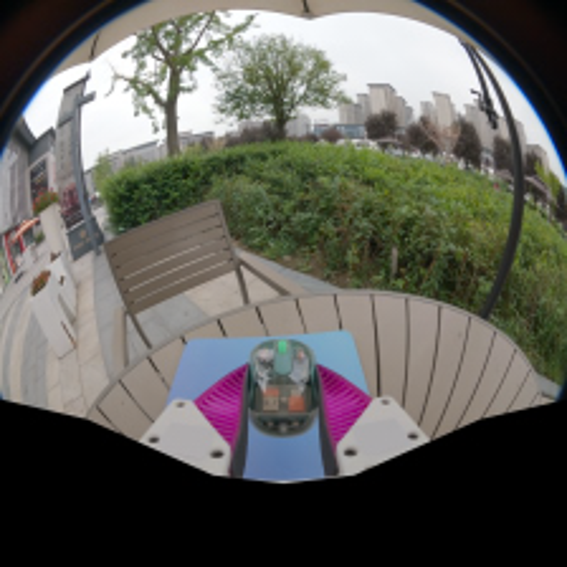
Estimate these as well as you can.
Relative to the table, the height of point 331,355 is 0.000 m.
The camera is 0.257 m above the table.
